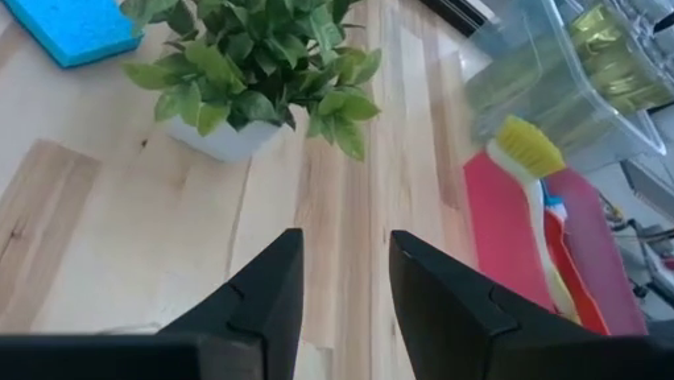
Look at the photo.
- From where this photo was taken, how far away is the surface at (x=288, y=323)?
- About 7.9 cm.
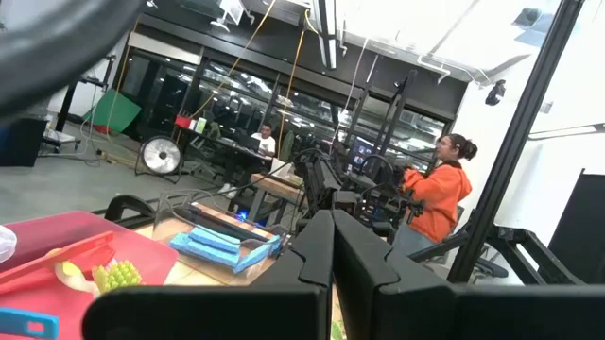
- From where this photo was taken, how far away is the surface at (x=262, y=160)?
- About 423.9 cm.
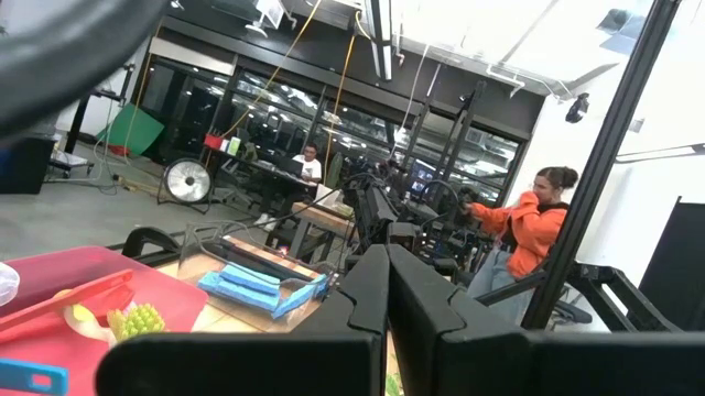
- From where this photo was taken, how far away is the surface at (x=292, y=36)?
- About 472.0 cm.
